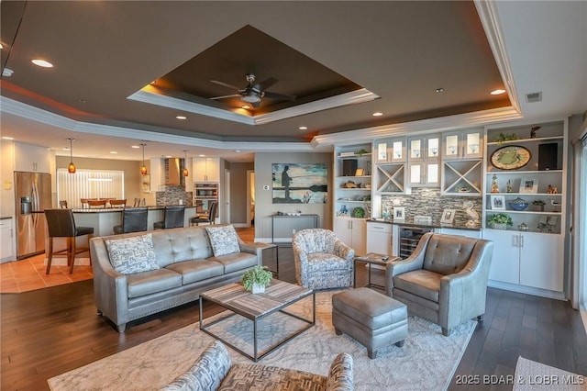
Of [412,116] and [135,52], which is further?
[412,116]

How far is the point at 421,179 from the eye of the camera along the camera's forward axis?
5336mm

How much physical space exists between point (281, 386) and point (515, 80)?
3061 millimetres

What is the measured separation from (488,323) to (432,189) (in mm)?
2577

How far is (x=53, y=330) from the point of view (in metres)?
3.17

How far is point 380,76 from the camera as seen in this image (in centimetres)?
326

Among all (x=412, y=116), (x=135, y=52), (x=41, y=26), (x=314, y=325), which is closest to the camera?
(x=41, y=26)

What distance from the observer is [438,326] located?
3.20 meters

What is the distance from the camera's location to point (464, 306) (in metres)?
3.12

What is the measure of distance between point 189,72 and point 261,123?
6.63ft

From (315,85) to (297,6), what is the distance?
231cm

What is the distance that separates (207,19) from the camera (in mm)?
2160

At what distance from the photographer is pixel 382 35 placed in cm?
239

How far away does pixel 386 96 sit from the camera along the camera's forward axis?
3.98 m

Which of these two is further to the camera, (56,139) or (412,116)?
(56,139)

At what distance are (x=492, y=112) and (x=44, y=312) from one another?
21.2 ft

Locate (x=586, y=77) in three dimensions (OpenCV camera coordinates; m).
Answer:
(2.51, -1.01, 2.56)

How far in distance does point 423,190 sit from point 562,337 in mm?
2924

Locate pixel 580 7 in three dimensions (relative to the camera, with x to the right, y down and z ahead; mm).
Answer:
(1489, -975, 1553)

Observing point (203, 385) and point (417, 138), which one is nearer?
point (203, 385)

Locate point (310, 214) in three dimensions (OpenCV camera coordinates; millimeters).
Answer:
(455, 504, 8008)

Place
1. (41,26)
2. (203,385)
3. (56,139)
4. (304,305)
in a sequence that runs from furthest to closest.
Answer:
(56,139) > (304,305) > (41,26) > (203,385)

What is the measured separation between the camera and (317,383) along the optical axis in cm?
160
